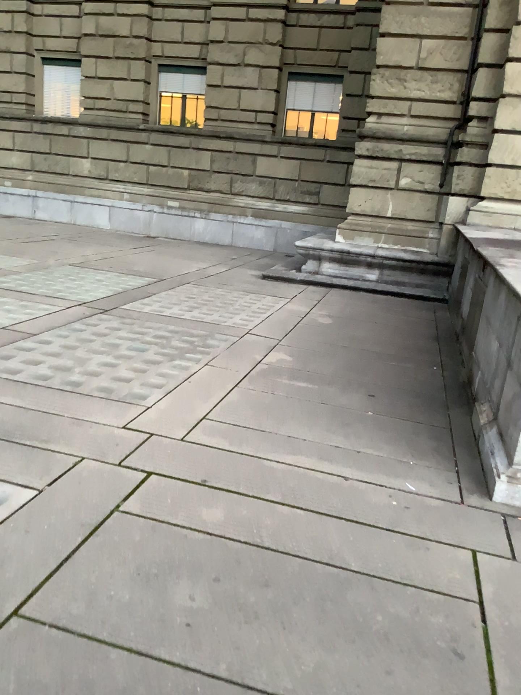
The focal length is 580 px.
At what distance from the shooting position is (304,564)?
254 cm

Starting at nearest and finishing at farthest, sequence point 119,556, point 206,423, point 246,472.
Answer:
1. point 119,556
2. point 246,472
3. point 206,423

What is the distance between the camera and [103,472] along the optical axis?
3102 millimetres

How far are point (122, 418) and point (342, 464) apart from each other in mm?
1457

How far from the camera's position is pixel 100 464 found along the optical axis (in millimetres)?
3184

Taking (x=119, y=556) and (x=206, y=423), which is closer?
(x=119, y=556)

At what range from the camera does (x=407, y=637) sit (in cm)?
217

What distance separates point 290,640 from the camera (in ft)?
6.90

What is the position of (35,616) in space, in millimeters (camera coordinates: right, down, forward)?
(-808, 996, 2074)

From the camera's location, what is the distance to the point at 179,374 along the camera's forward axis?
4.74 metres

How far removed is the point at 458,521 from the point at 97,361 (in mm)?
3122

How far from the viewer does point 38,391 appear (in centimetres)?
412

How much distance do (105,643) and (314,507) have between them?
51.7 inches

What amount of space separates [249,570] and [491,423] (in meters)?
2.42

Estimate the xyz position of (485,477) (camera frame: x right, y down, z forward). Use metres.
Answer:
(1.38, 0.84, 3.51)

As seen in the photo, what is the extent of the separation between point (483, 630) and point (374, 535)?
673mm

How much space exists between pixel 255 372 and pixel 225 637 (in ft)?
9.83

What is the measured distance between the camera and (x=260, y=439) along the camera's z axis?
147 inches

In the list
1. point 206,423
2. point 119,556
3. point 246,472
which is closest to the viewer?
point 119,556

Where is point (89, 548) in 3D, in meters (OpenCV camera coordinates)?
(-0.73, 0.89, 2.47)

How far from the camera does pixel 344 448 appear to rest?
3.74 m
